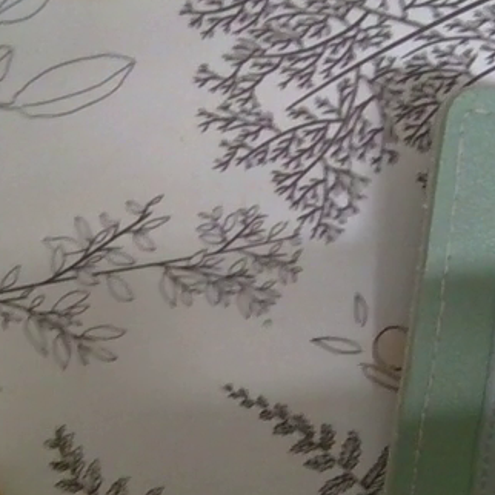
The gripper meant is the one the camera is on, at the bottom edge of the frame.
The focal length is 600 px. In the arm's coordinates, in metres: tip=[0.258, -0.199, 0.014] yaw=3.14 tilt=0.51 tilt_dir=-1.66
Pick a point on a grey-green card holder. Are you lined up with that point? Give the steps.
Grey-green card holder: at (454, 360)
Going straight down, the gripper lands at: (289, 480)
Error right in the image ≈ 0.025 m
Error up in the image ≈ 0.020 m
Image right, in the arm's axes = (cos(yaw), sin(yaw)) = (cos(3.14), sin(3.14)) = (-1.000, 0.002)
Image up, in the arm's axes = (-sin(yaw), cos(yaw)) = (-0.002, -1.000)
Move = error right × image right + error up × image up = 0.025 × (-1.000, 0.002) + 0.020 × (-0.002, -1.000) = (-0.025, -0.020) m
Goal = tip + move = (0.258, -0.199) + (-0.025, -0.020) = (0.233, -0.219) m
Distance to move = √((-0.025)² + (-0.020)²) = 0.032 m
Lined up (within 0.02 m)? 0.032 ≥ 0.02, so no
